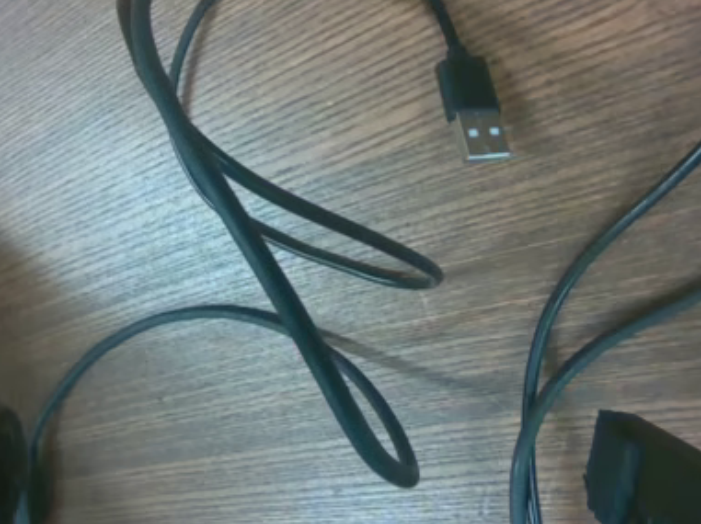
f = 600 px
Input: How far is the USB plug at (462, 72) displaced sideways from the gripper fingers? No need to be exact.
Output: 4 centimetres to the right
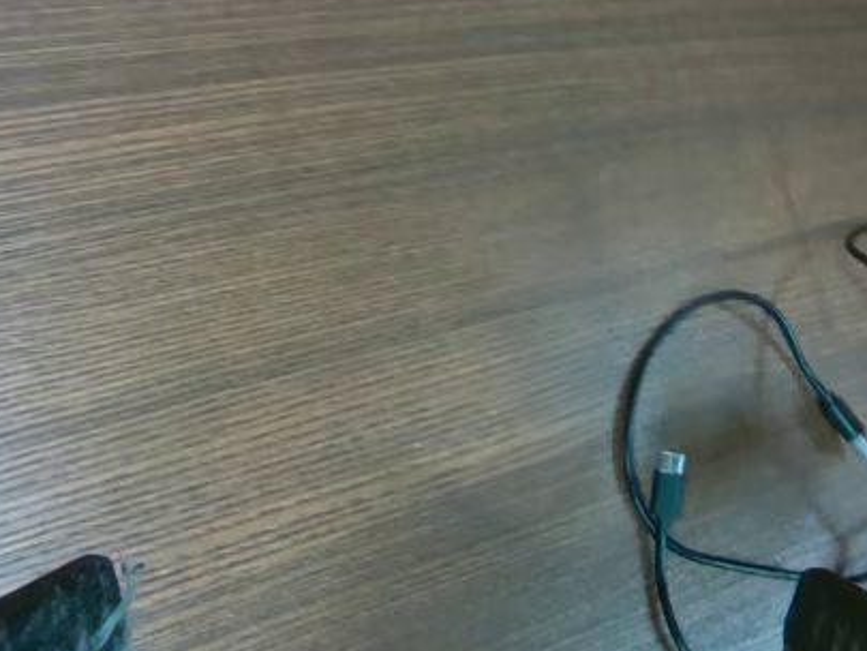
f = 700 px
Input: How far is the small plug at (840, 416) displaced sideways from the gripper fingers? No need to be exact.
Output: 15 centimetres to the right
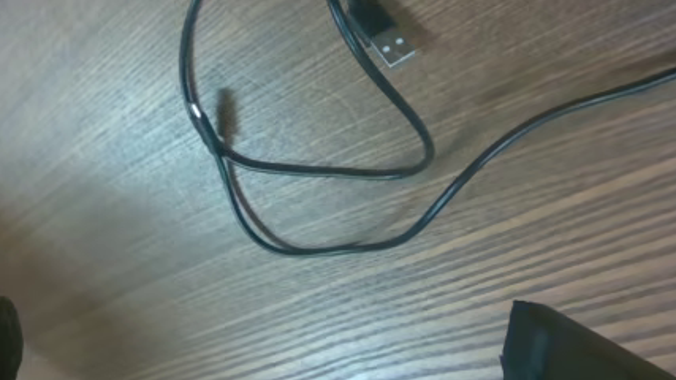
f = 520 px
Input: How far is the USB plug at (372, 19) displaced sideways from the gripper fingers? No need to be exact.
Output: 4 centimetres to the right
